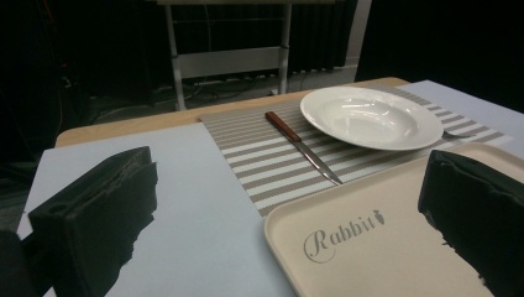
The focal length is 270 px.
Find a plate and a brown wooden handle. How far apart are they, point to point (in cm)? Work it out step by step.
Plate: pixel (370, 118), depth ≈ 46.3 cm
Brown wooden handle: pixel (276, 120), depth ≈ 44.2 cm
Gap in the image plane ≈ 16.4 cm
Depth gap = 46.3 − 44.2 = 2.1 cm
Total distance = √(gap in the image plane² + depth gap²) = √(16.4² + 2.1²) = 16.5 cm
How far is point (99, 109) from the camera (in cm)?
184.6
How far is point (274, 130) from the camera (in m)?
0.432
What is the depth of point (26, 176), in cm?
112.5
